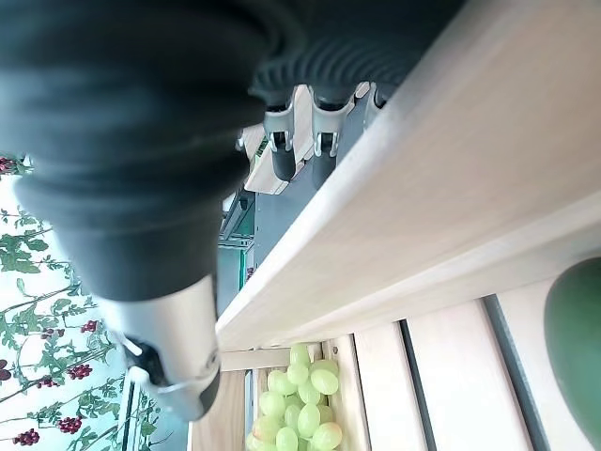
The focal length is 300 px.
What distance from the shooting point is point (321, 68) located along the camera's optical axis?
2.70 inches

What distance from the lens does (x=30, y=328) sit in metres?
0.801

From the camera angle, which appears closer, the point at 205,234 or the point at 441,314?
the point at 205,234

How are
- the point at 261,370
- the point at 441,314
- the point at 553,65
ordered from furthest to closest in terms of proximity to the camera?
the point at 261,370 > the point at 441,314 > the point at 553,65

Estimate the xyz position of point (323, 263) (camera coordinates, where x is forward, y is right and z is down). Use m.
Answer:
(0.104, 0.013, 0.008)

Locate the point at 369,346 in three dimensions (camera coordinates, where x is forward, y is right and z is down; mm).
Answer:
(223, 62, 80)

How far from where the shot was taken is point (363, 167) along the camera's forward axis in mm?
61

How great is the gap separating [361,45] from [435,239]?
0.058 m

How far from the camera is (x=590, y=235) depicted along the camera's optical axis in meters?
0.090

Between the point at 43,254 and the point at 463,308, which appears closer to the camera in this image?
the point at 463,308

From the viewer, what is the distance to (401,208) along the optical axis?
0.244 feet

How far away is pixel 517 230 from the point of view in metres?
0.086

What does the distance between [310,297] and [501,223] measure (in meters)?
0.083

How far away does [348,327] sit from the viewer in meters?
0.222

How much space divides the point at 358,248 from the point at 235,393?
0.267 m

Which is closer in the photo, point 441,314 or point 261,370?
point 441,314

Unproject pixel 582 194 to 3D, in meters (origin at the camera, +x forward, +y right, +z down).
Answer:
(0.071, 0.071, -0.011)

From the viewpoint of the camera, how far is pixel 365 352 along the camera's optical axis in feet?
0.741

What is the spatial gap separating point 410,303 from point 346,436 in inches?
5.30

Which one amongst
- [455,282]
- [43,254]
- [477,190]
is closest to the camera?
[477,190]

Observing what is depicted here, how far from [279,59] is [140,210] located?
42mm

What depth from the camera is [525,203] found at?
0.072 metres
